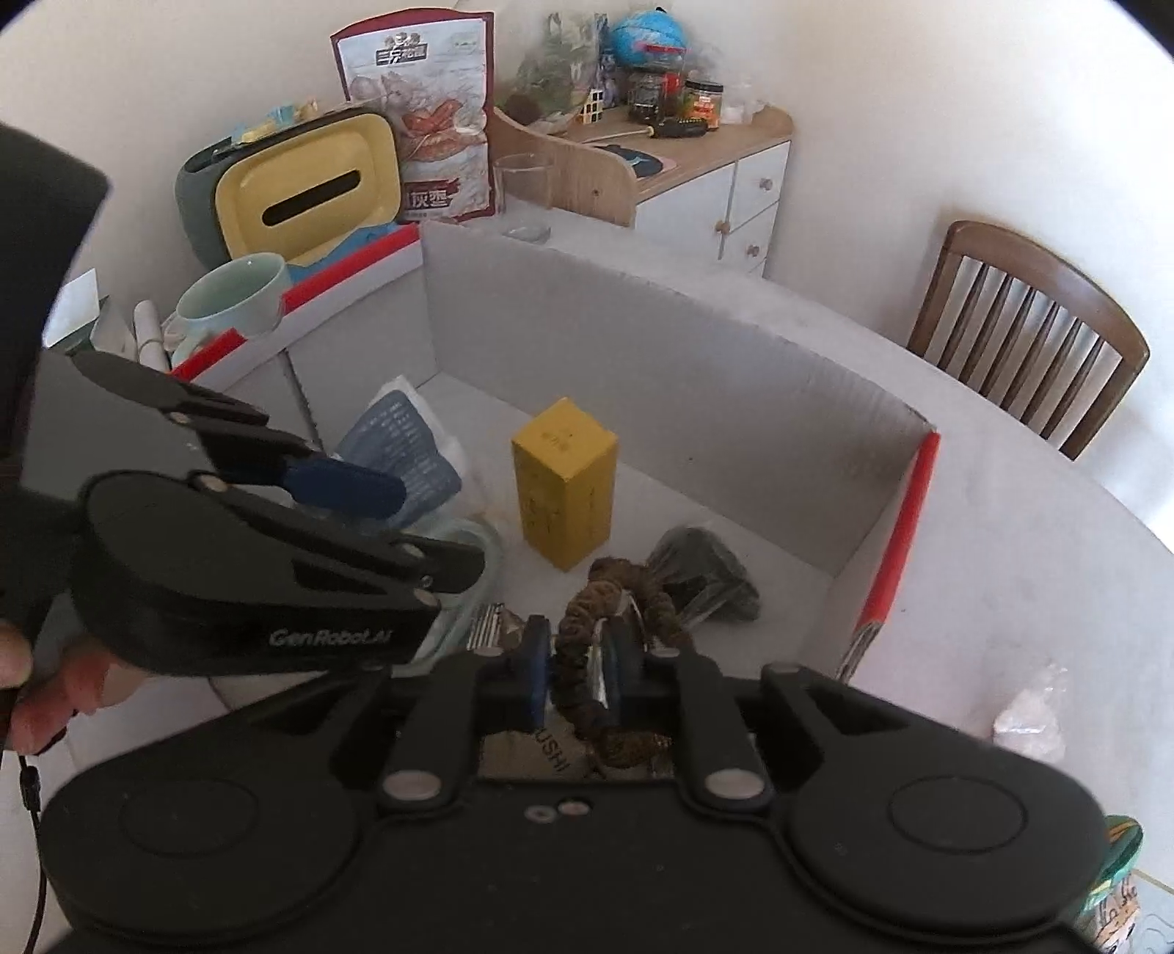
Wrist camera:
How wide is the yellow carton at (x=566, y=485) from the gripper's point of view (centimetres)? Roughly 4.1 centimetres.
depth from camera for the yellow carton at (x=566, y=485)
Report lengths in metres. The yellow carton at (x=566, y=485) sits about 0.204 metres away.
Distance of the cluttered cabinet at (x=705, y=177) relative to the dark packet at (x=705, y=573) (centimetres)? approx 59.3 centimetres
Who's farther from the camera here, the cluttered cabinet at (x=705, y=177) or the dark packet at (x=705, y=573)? It would be the cluttered cabinet.
